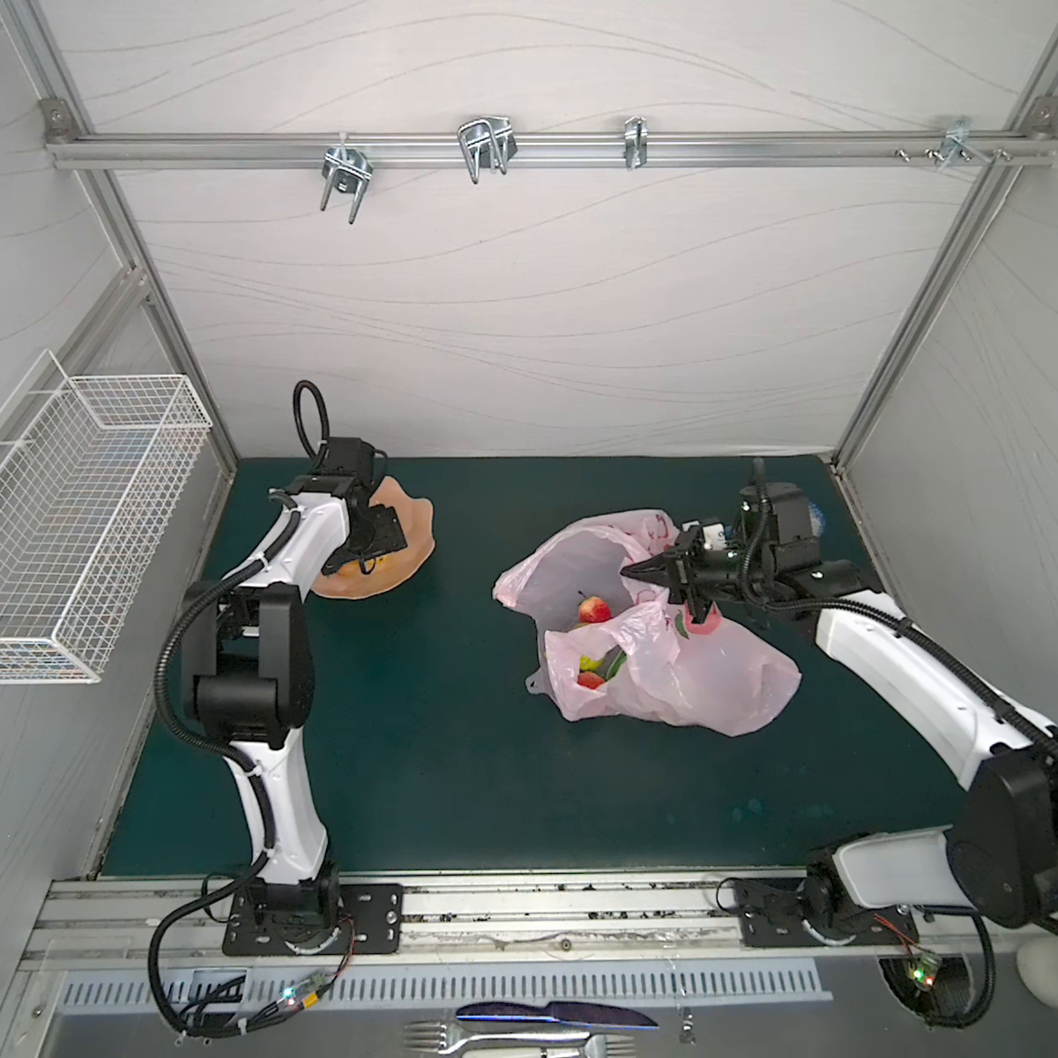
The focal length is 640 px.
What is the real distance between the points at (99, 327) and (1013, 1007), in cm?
135.0
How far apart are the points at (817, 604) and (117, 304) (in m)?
0.950
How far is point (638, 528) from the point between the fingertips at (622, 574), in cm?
9.1
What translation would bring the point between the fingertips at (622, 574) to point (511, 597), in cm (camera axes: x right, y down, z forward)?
-13.8, 3.8, 7.3
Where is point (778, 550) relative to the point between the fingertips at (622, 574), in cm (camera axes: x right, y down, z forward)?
13.2, -3.7, -15.4
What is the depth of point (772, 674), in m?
0.829
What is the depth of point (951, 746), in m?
0.478
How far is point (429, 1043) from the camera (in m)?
0.678
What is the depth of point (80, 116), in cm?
80.6
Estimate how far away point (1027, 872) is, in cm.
42.0
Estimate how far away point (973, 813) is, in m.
0.452
